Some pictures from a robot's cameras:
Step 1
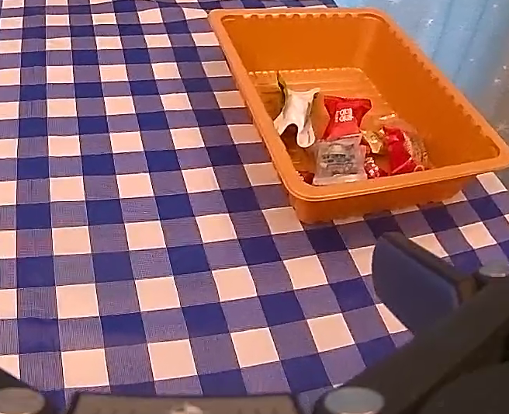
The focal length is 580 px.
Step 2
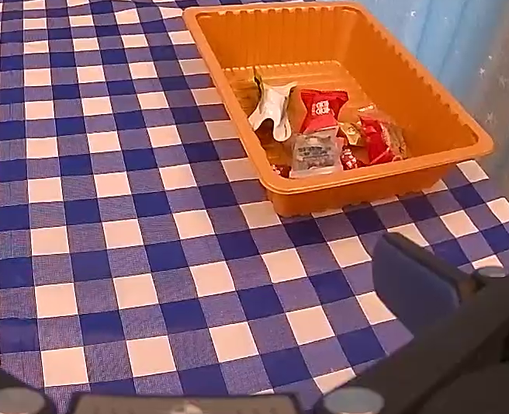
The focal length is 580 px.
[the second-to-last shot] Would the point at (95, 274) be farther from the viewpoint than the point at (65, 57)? no
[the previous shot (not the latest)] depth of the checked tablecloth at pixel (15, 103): roughly 51.4 centimetres
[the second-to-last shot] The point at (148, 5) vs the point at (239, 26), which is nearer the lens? the point at (239, 26)
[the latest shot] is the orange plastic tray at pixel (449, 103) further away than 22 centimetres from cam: yes
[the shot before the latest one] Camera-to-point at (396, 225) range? roughly 48.6 centimetres
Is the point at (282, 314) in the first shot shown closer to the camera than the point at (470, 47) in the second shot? yes
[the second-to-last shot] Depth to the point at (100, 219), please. roughly 44.0 centimetres
